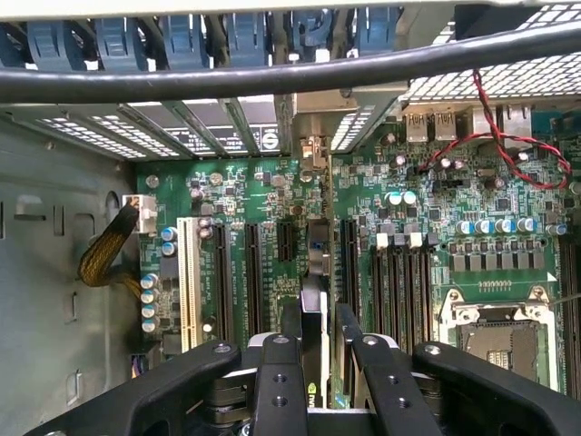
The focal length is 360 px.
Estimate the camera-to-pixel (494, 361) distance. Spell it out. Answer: Twenty-three centimetres.
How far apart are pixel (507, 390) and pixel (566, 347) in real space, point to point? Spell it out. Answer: Twenty centimetres.
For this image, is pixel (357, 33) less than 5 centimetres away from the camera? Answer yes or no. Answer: No.
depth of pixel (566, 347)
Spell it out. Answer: Twenty-three centimetres.
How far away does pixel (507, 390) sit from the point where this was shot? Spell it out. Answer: Eight centimetres.
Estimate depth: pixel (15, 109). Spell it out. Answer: Thirteen centimetres.
